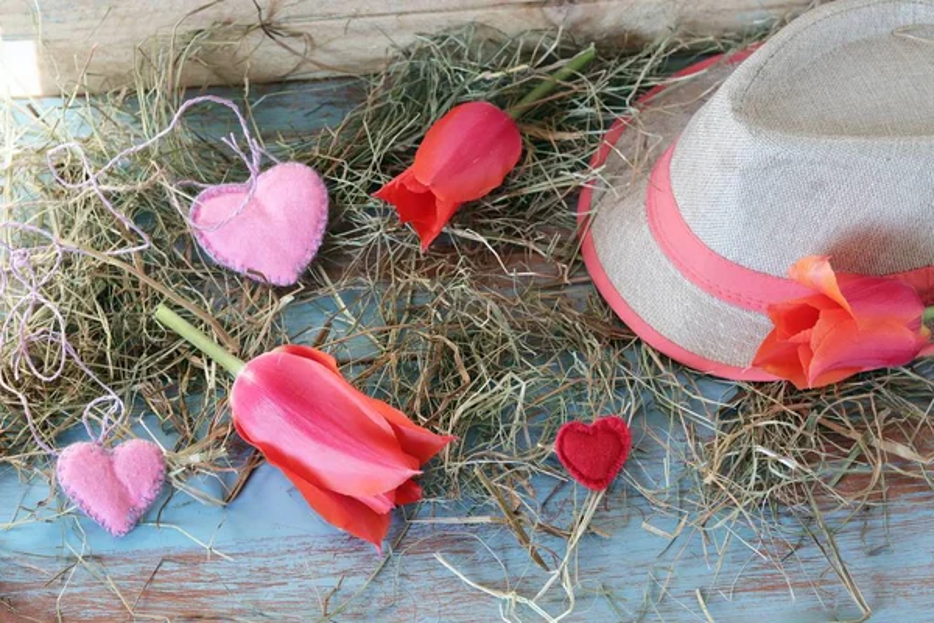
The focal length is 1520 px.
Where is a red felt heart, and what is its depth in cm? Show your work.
Position in the image: (593, 450)
Edge pixels: (561, 461), (631, 438)
Size in the image = sqrt((631 - 561)**2 + (461 - 438)**2) = 74 px
Physical size ~ 3.0 cm
Distance from the camera = focal length * physical size / size in the image = 1520 * 3.0 / 74 = 61.6 cm
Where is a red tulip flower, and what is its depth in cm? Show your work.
Position in the image: (324, 432)
Edge pixels: (159, 307), (414, 500)
Size in the image = sqrt((414 - 159)**2 + (500 - 307)**2) = 320 px
Physical size ~ 12.1 cm
Distance from the camera = focal length * physical size / size in the image = 1520 * 12.1 / 320 = 57.5 cm
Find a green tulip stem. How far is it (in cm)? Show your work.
Position in the image: (198, 340)
Edge pixels: (156, 309), (240, 369)
Size in the image = sqrt((240 - 156)**2 + (369 - 309)**2) = 103 px
Physical size ~ 4.2 cm
Distance from the camera = focal length * physical size / size in the image = 1520 * 4.2 / 103 = 62.0 cm
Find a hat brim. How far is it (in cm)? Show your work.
Position in the image: (643, 256)
Edge pixels: (640, 100), (687, 365)
Size in the image = sqrt((687 - 640)**2 + (365 - 100)**2) = 269 px
Physical size ~ 11.2 cm
Distance from the camera = focal length * physical size / size in the image = 1520 * 11.2 / 269 = 63.3 cm
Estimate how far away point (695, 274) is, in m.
0.605
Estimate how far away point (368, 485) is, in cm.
56.9
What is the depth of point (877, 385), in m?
0.622
